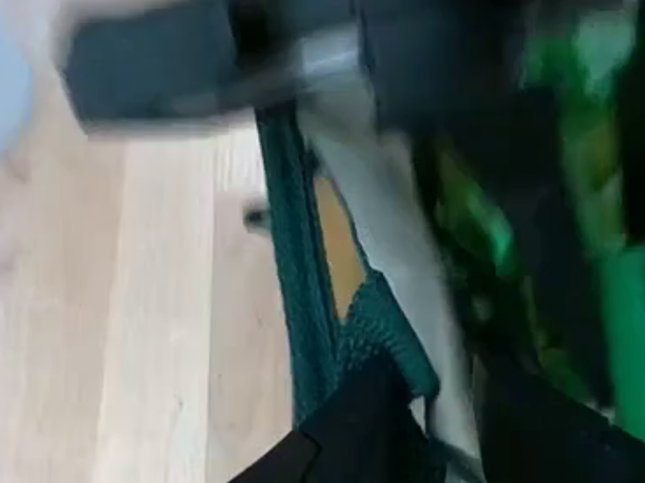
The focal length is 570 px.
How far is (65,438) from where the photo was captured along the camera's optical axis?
9.68 inches

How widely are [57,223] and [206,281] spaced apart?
7.9 centimetres

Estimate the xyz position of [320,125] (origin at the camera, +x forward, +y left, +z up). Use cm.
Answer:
(11.5, 0.0, 2.3)

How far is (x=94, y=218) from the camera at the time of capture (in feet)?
0.93

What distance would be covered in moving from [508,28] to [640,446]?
0.209 ft

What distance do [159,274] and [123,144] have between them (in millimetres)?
73

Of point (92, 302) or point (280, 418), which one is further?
point (92, 302)

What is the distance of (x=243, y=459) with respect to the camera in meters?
0.24

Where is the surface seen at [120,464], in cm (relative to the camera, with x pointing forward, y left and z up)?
(24.0, 8.4, -9.3)

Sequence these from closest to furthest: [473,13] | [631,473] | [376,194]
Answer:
[631,473], [473,13], [376,194]

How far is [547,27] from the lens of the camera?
0.308ft

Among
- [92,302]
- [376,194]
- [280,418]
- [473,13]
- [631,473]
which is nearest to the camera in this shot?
[631,473]

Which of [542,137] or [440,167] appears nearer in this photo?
[542,137]

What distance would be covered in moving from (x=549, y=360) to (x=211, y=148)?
0.725 feet

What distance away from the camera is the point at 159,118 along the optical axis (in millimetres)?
96

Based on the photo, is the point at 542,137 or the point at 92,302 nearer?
the point at 542,137

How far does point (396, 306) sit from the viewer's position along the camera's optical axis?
0.11m

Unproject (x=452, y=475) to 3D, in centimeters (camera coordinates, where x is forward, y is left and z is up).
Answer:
(9.9, -2.4, -4.2)

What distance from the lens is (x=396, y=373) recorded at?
0.10m

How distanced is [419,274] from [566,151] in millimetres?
35

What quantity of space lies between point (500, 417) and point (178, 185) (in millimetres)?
231

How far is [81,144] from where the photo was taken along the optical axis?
0.30 metres

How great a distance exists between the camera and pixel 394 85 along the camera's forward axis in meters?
0.09
